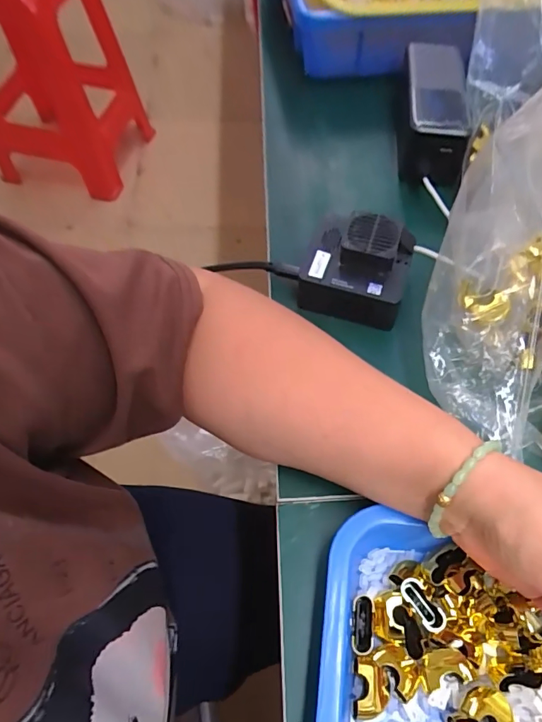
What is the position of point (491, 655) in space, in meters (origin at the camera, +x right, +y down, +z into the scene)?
(0.122, 0.163, 0.221)

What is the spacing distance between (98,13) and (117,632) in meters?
1.63

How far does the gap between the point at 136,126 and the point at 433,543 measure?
1772 mm

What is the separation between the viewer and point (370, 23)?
0.50 m

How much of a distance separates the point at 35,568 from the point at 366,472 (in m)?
0.17

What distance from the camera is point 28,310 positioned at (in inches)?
8.95

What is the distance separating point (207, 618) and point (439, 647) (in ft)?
1.18

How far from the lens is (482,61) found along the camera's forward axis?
0.46m

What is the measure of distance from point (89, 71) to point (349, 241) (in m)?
1.56

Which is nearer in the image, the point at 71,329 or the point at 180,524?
the point at 71,329

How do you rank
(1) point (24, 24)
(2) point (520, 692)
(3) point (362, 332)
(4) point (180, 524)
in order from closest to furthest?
(2) point (520, 692) < (3) point (362, 332) < (4) point (180, 524) < (1) point (24, 24)

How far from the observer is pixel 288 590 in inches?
10.48

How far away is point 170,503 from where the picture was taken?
21.59 inches

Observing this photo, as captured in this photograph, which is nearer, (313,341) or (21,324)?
(21,324)

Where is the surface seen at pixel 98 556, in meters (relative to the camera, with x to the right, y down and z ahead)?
(-0.091, 0.106, 0.246)

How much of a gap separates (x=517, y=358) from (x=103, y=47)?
64.10 inches

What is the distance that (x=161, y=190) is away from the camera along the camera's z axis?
5.419ft

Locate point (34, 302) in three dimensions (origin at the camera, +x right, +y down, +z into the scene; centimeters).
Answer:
(-10.4, -2.2, 23.1)

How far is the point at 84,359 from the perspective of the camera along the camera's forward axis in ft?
0.82

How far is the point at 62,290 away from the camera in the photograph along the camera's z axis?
24.4 centimetres

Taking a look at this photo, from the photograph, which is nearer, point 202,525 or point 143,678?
point 143,678

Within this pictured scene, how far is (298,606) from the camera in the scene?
26.0cm

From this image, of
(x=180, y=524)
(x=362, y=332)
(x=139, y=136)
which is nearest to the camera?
(x=362, y=332)
